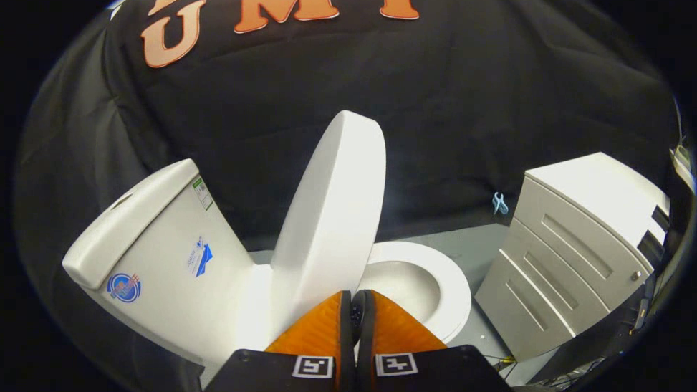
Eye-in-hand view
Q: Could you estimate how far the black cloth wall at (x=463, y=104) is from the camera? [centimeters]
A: about 93.8 centimeters
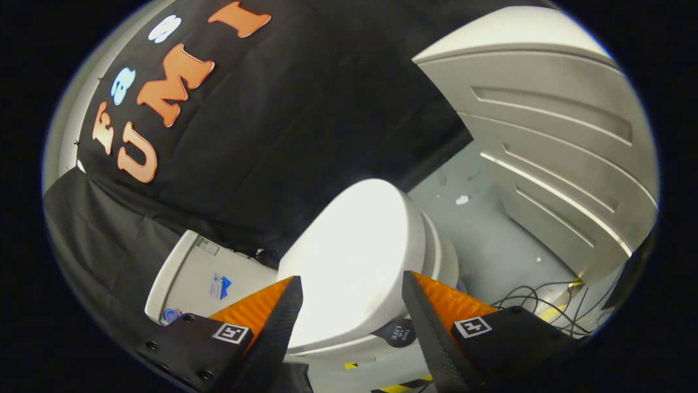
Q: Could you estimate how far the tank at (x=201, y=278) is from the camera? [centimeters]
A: about 43.2 centimeters
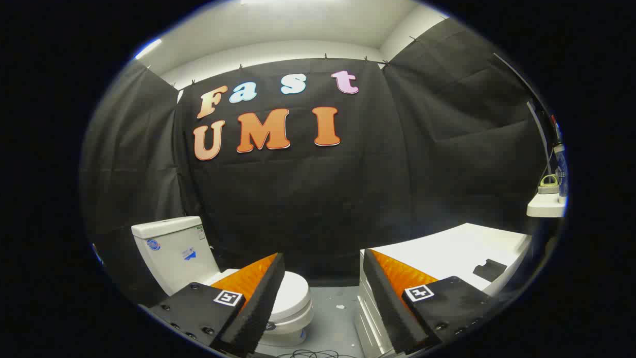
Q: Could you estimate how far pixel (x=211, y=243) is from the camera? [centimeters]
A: about 127.4 centimeters
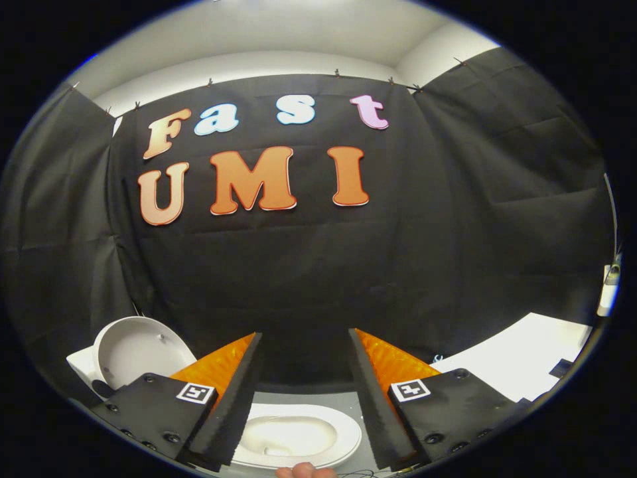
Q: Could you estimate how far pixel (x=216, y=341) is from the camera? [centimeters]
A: about 101.9 centimeters
